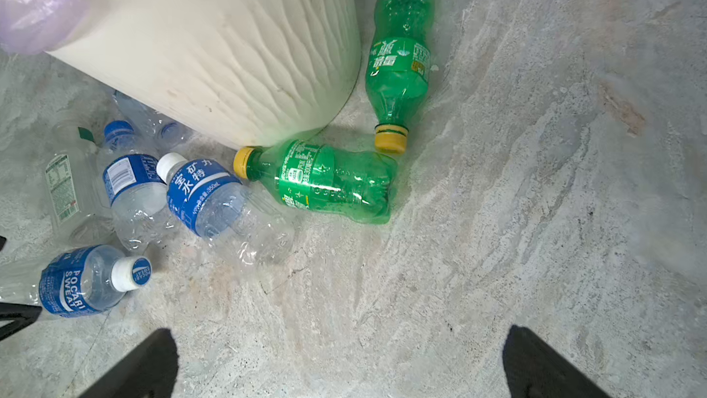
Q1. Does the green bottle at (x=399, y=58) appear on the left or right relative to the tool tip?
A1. Right.

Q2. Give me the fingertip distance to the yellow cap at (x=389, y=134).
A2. Roughly 0.228 m.

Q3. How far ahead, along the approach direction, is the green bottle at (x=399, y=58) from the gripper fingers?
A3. Roughly 0.247 m.

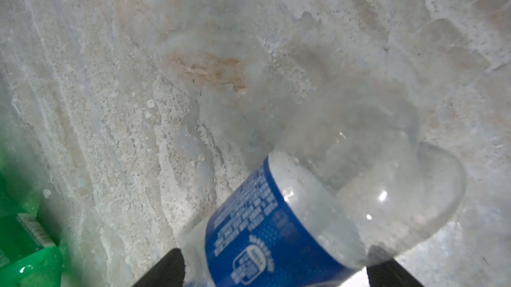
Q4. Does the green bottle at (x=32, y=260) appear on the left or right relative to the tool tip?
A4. Left.

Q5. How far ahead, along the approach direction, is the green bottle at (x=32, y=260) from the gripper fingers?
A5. Roughly 0.033 m.

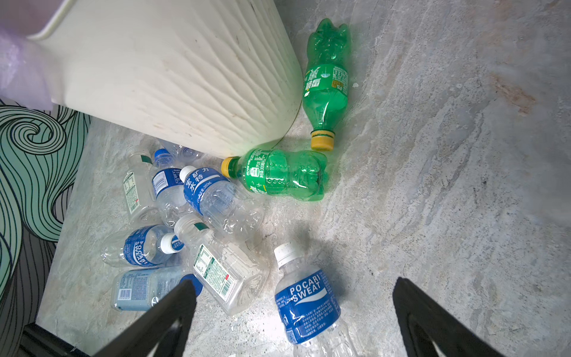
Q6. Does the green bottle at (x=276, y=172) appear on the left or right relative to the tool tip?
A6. Left.

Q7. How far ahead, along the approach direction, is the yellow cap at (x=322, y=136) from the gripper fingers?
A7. Roughly 0.187 m.

